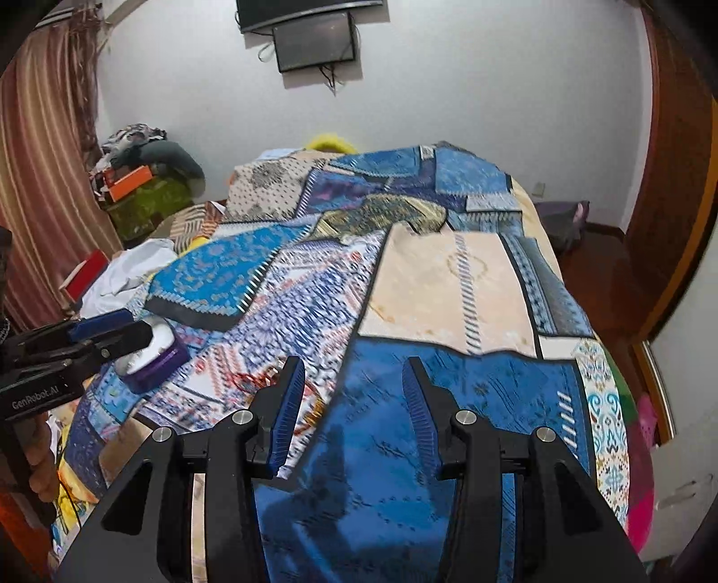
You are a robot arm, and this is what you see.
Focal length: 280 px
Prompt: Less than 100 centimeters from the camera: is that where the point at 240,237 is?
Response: Yes.

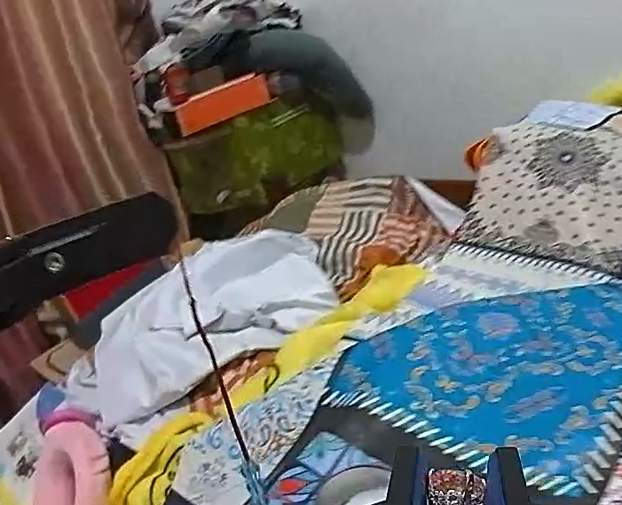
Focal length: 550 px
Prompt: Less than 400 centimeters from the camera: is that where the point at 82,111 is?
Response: Yes.

